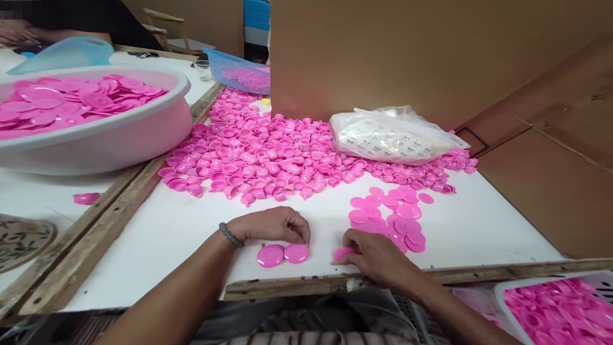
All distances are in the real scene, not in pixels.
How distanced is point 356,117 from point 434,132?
0.189 m

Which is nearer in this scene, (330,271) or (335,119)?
(330,271)

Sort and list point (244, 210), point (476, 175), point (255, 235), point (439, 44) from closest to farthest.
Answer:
point (255, 235)
point (244, 210)
point (439, 44)
point (476, 175)

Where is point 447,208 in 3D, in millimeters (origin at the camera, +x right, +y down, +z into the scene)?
(356, 119, 437)

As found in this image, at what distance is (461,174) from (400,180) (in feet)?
0.892

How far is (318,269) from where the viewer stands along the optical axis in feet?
0.983

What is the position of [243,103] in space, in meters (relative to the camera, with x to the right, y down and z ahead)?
(-0.215, -0.313, 0.595)

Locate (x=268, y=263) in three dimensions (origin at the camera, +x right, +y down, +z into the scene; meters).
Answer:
(-0.059, 0.184, 0.280)

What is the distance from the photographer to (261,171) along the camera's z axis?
376 mm

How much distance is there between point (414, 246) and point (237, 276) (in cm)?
32.7

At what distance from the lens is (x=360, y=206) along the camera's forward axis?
0.392 m

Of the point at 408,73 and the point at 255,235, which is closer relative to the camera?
the point at 255,235

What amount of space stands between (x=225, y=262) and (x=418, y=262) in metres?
0.338

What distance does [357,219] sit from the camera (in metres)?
0.370

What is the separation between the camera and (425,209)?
1.371 ft

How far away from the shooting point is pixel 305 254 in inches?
11.84

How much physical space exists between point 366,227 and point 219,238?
10.57 inches

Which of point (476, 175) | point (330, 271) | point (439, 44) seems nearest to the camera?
point (330, 271)

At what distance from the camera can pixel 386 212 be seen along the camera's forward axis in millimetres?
393

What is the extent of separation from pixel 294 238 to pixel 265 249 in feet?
0.180

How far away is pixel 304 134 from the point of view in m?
0.490

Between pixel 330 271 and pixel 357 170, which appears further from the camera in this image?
pixel 357 170

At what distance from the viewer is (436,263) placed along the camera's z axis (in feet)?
1.110
